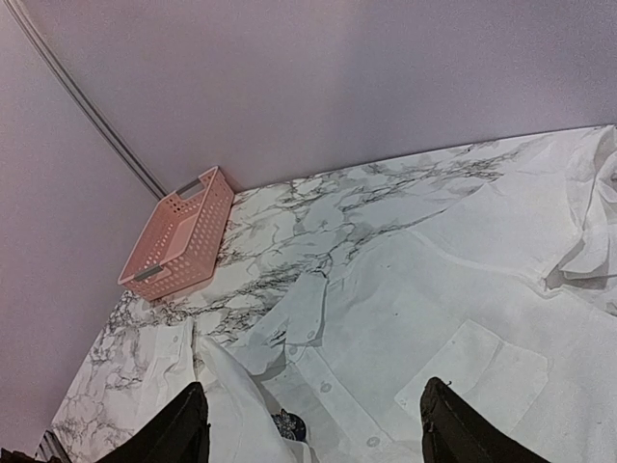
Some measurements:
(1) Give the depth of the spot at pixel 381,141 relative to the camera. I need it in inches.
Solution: Somewhere near 21.7 in.
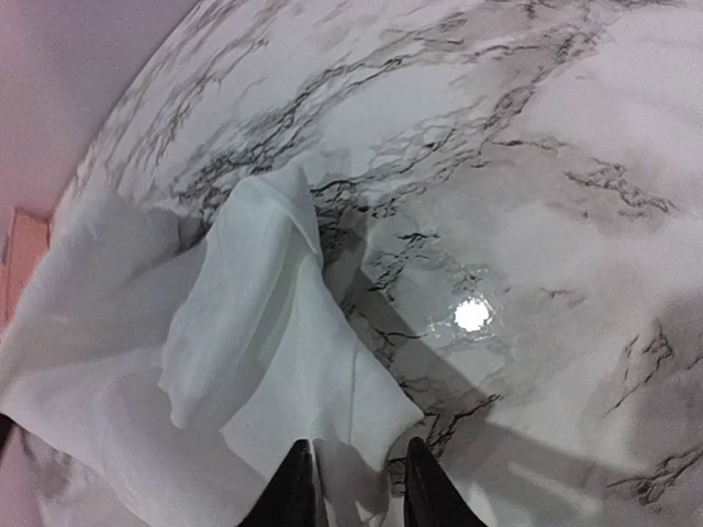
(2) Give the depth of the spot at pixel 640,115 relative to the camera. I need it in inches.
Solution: Somewhere near 4.1 in.
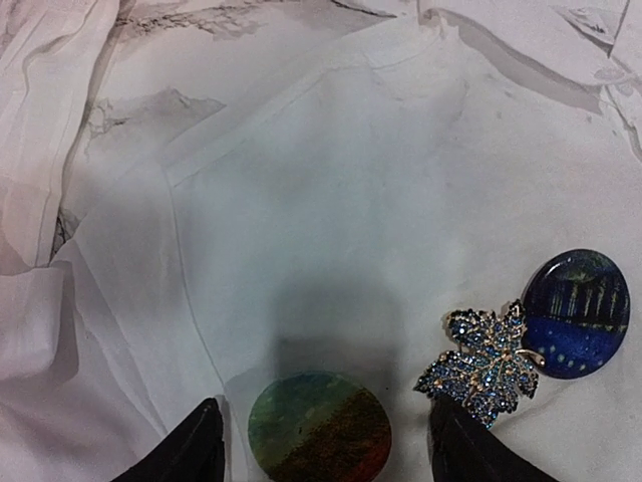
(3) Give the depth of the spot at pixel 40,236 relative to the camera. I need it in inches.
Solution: Somewhere near 4.6 in.
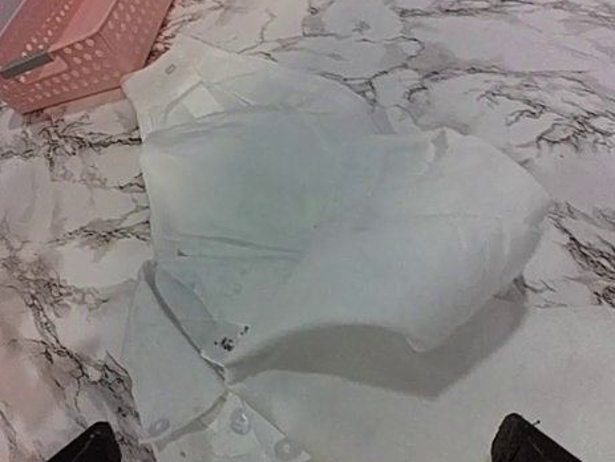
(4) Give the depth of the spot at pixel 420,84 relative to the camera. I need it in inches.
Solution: Somewhere near 12.9 in.
